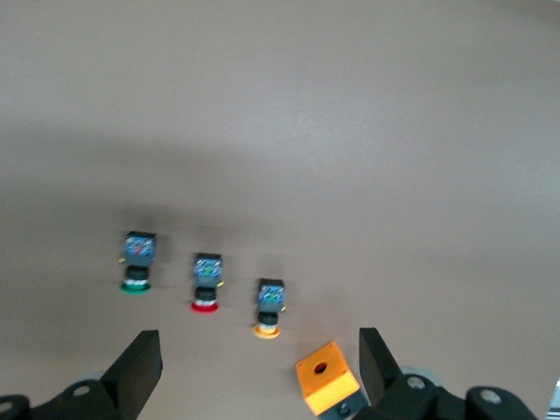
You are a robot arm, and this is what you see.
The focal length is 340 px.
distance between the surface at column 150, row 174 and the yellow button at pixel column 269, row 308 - 24 centimetres.
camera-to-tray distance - Can't see any tray.
